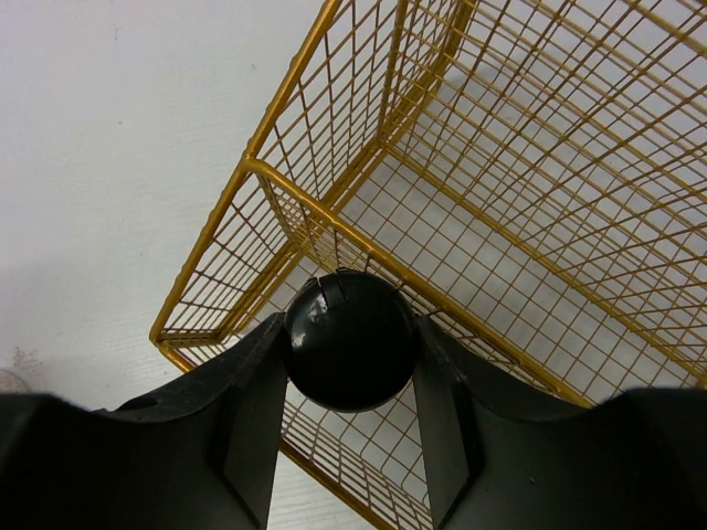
<question>Farther one, the spot at pixel (325, 475) or the spot at pixel (244, 133)?</question>
<answer>Depth comparison of the spot at pixel (325, 475) and the spot at pixel (244, 133): the farther is the spot at pixel (244, 133).</answer>
<question>Farther one, the spot at pixel (402, 464) or the round black cap seen at (351, 337)?</question>
<answer>Depth comparison of the spot at pixel (402, 464) and the round black cap seen at (351, 337): the farther is the spot at pixel (402, 464).</answer>
<question>From where this photo was taken, how far away is the spot at pixel (520, 163)?</question>
<answer>The camera is separated from the spot at pixel (520, 163) by 29.4 centimeters.</answer>
